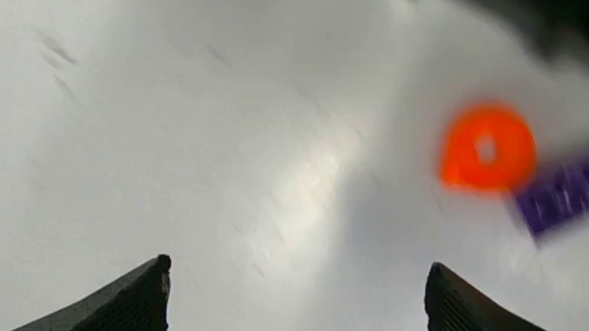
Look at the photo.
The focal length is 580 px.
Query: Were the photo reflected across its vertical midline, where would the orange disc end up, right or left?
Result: Left.
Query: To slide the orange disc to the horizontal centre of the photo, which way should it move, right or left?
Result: Left.
